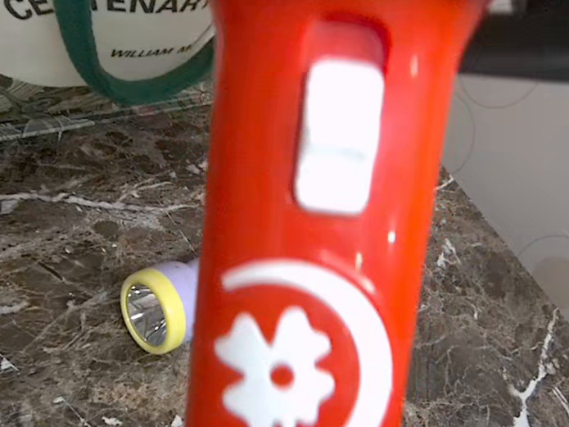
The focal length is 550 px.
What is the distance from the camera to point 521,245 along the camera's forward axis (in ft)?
2.163

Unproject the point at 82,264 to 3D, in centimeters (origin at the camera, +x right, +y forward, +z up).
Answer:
(-12.4, 33.3, -3.0)

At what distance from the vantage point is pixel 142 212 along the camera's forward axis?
0.380 m

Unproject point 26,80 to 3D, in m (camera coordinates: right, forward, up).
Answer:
(-0.135, 0.294, 0.063)

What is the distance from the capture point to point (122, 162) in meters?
0.402

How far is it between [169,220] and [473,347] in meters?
0.271

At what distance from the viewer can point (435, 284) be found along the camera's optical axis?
1.602 feet

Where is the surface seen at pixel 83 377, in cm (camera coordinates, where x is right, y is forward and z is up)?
(-10.9, 28.8, -8.4)

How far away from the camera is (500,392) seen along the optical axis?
441 millimetres

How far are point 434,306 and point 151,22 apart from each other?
31.9 cm

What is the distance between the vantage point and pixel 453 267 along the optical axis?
1.694 ft

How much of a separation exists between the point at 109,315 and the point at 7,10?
15.6cm

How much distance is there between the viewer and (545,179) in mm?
632

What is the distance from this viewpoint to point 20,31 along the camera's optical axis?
0.270 m

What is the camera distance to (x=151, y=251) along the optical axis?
36.4 cm
